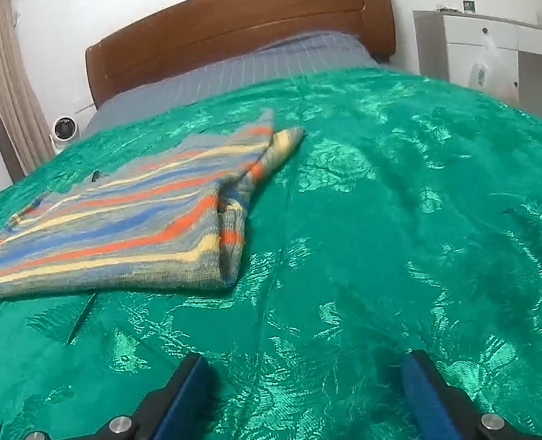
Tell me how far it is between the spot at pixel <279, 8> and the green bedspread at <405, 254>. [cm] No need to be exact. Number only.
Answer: 176
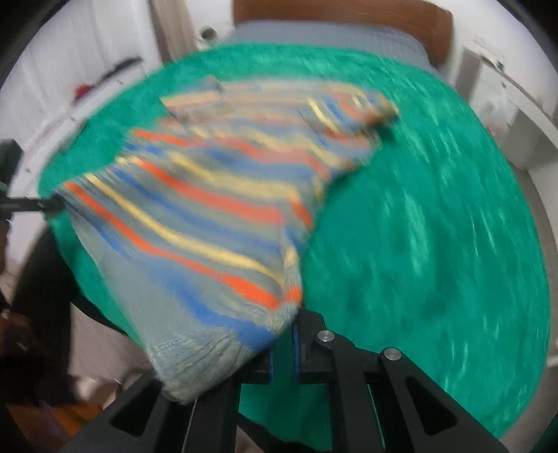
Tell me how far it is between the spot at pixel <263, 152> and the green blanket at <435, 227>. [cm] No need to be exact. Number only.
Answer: 20
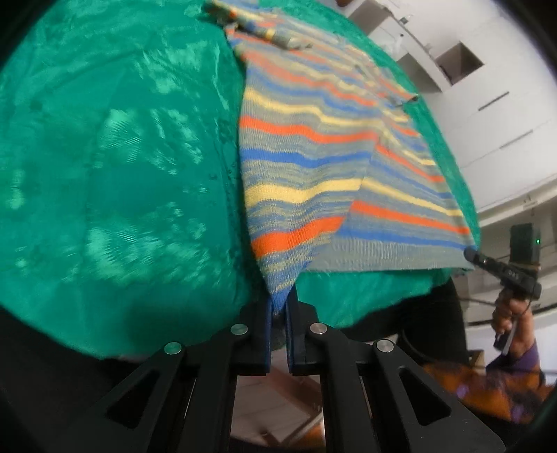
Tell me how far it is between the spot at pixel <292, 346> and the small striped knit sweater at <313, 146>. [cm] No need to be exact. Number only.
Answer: 14
